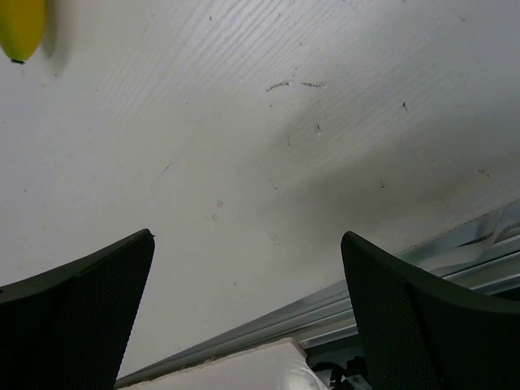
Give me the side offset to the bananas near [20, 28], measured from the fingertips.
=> 160 millimeters left
